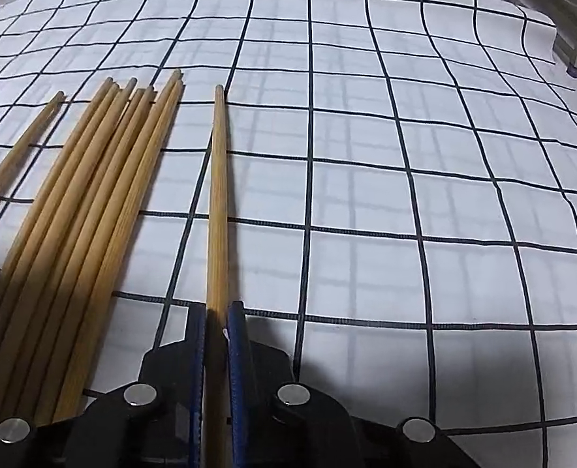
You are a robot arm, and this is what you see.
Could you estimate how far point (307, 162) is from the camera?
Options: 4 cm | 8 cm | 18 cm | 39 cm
18 cm
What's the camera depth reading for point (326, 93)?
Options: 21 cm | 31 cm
21 cm
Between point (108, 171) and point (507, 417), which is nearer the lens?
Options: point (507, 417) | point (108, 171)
point (507, 417)
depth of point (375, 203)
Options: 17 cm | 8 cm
17 cm
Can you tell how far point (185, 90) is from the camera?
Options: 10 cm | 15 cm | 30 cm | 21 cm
21 cm
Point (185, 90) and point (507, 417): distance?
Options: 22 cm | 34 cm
22 cm
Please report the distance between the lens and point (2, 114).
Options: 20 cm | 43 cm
20 cm
